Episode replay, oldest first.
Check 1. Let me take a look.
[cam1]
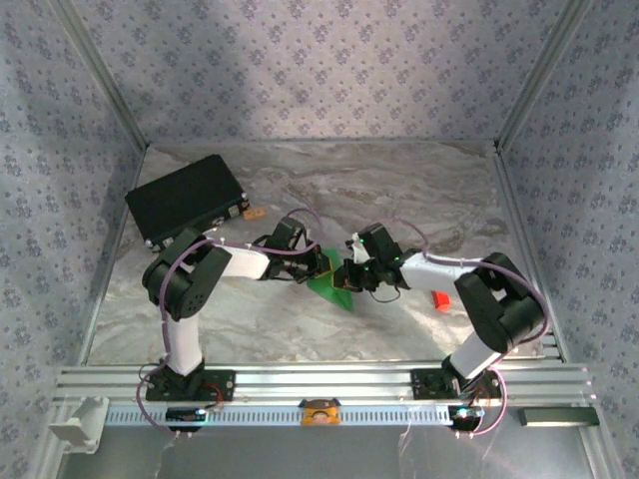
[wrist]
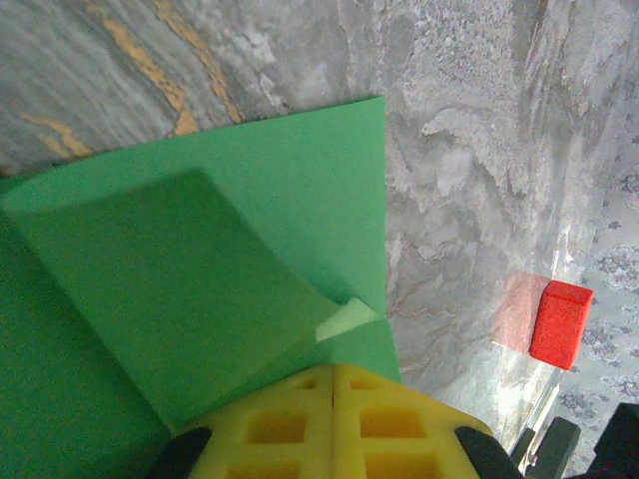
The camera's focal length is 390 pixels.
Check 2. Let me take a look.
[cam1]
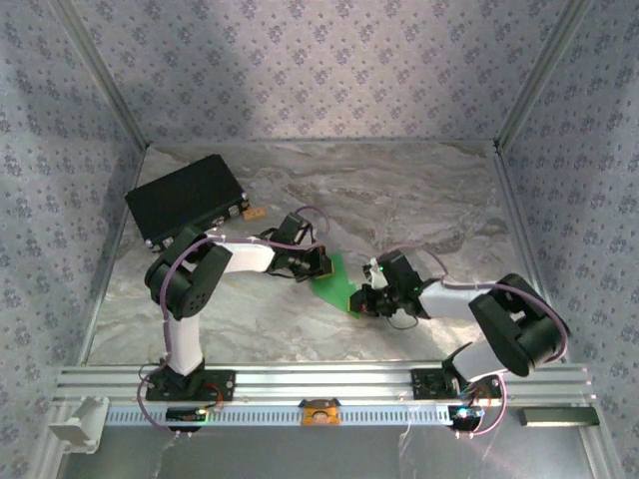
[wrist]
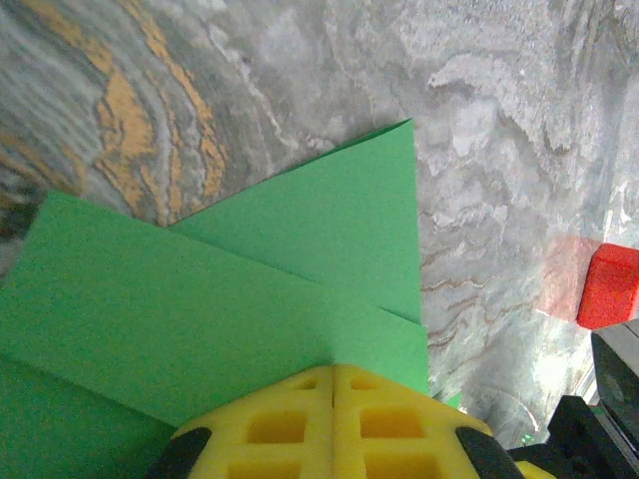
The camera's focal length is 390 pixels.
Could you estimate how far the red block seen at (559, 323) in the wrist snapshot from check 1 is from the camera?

Roughly 11.7 in from the viewpoint.

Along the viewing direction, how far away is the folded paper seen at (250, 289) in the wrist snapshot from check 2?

It's roughly 2.7 in from the lens.

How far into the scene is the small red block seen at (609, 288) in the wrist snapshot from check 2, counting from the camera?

10.7 in.

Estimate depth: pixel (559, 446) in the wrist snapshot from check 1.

Depth: 21.6 in.

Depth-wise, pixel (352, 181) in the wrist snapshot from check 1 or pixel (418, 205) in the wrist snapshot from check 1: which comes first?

It looks like pixel (352, 181) in the wrist snapshot from check 1 is nearer.

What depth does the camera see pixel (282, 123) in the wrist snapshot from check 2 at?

I'd say 2.6 in.

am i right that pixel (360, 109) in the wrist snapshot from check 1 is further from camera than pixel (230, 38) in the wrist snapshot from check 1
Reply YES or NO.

YES

